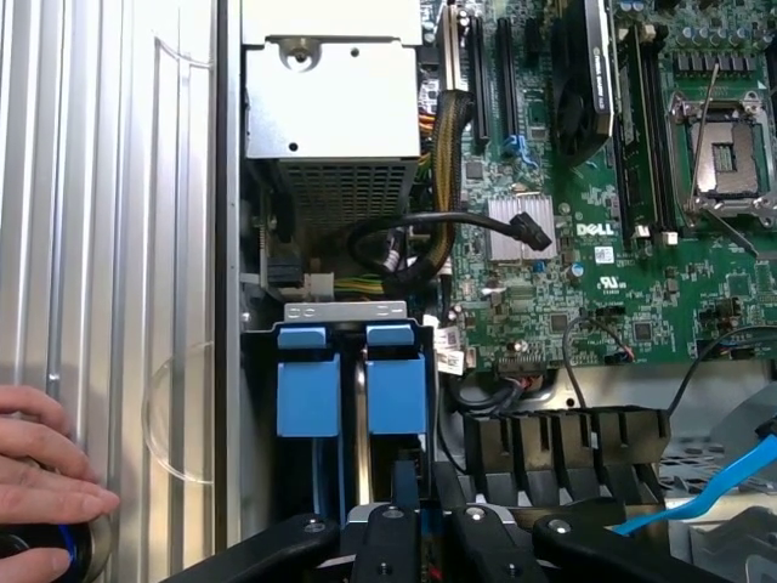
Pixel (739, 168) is 1.7 centimetres above the table.
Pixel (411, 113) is 17.0 centimetres above the table.
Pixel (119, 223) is 0.0 centimetres above the table.
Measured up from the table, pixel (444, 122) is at 10.5 centimetres.
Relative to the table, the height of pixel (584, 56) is 8.3 centimetres.
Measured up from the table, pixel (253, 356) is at 15.9 centimetres.
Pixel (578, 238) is 1.8 centimetres above the table.
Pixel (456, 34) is 3.2 centimetres above the table.
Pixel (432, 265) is 9.3 centimetres above the table.
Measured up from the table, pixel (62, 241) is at 0.0 centimetres.
